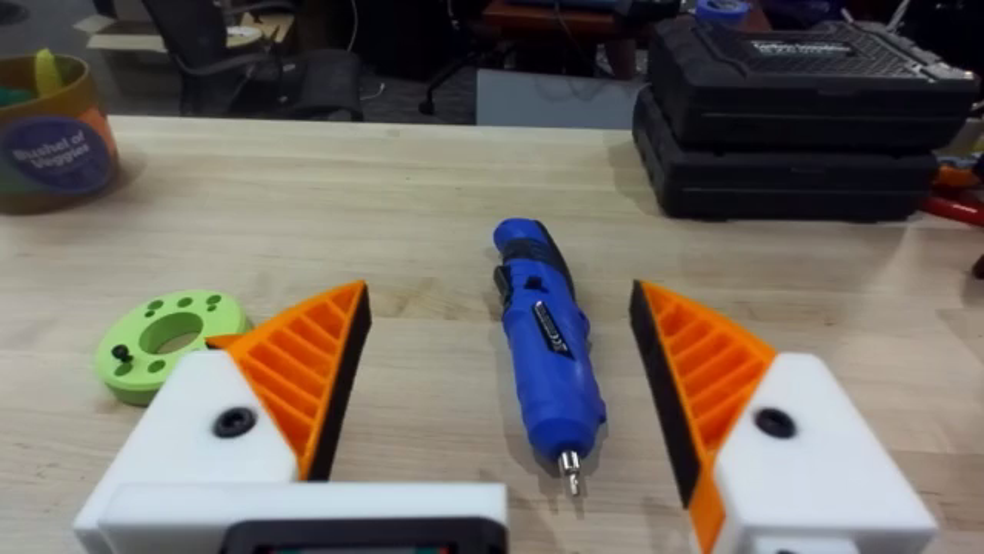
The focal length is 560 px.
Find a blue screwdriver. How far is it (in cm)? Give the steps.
Position in the image: (548, 347)
Endpoints: (512, 362), (589, 346)
Apparent size = √((589 - 512)² + (362 - 346)²) = 79 px
Actual size ≈ 4.7 cm
Depth = focal length · actual size / apparent size = 560 · 4.7 / 79 = 33.3 cm
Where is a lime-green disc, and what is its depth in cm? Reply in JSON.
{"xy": [162, 339], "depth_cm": 37.8}
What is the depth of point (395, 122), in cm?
256.2
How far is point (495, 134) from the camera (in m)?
0.627
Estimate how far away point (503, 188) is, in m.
0.541
